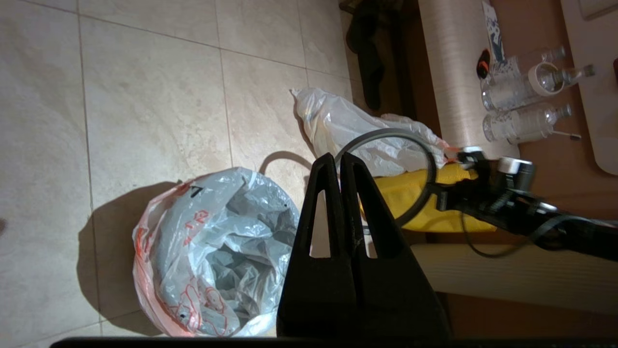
range to point 299,94 - 97.6 cm
sensor-to-point 570,325 distance - 95.6 cm
lens-to-point 432,49 distance - 87.3 cm
camera range to point 418,238 - 113.0 cm
depth at point 363,107 - 119.5 cm
point 177,276 vs point 242,242 farther - Point 242,242
distance point 432,49 to point 242,242 - 72.9 cm
